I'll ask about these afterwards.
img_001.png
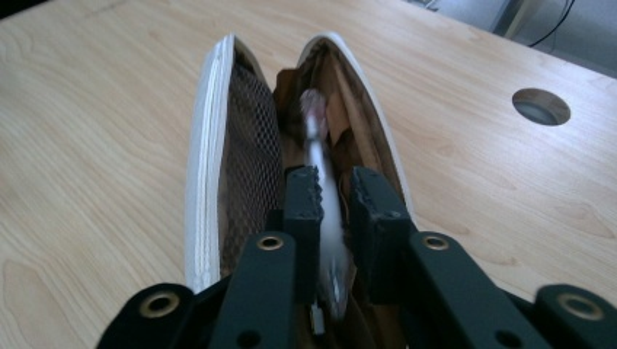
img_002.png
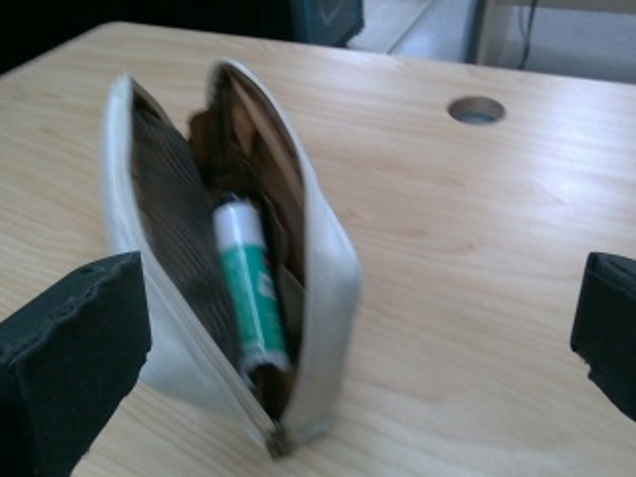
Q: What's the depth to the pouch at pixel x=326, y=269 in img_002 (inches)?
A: 5.7 inches
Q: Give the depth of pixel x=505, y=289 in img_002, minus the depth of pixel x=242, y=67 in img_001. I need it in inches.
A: 2.1 inches
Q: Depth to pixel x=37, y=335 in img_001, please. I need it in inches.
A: 7.5 inches
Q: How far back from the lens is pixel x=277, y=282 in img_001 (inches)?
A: 2.3 inches
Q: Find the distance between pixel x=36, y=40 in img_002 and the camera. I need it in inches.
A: 37.4 inches
